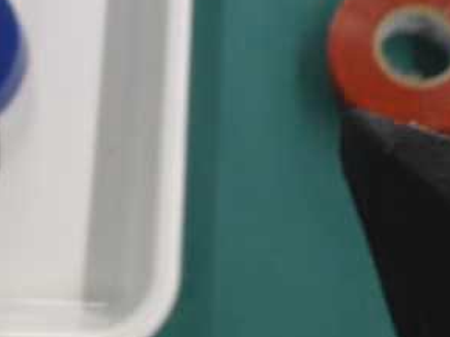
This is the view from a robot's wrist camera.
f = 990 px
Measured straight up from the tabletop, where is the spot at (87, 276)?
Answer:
0 millimeters
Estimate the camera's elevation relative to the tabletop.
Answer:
400 millimeters
